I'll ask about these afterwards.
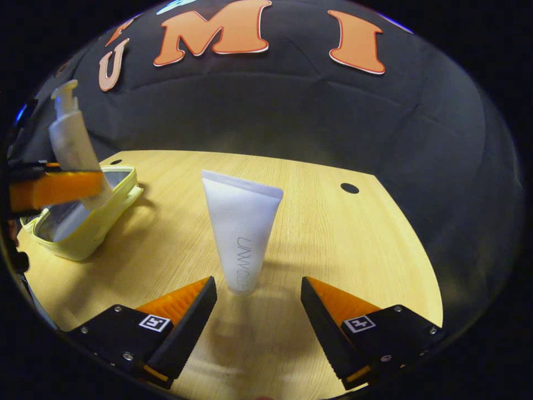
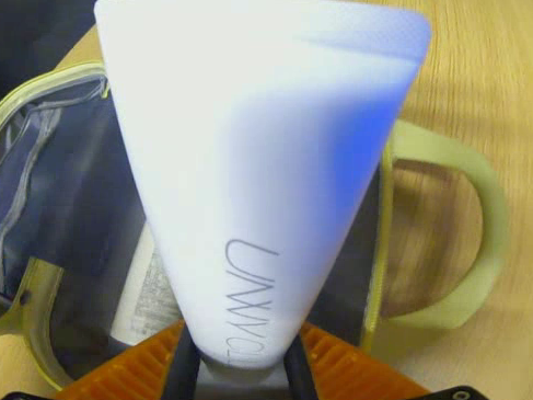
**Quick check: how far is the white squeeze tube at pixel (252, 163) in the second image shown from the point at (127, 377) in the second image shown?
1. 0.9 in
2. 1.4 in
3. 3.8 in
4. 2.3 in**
3

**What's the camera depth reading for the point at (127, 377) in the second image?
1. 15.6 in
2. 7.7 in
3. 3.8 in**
3

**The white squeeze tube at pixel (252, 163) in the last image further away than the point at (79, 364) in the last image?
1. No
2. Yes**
1

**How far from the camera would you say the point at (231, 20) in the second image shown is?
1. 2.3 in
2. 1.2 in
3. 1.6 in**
3

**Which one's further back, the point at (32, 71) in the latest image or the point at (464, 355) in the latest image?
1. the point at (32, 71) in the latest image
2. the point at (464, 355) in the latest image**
1

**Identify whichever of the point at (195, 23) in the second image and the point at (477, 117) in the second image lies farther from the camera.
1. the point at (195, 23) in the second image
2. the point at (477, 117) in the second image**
2

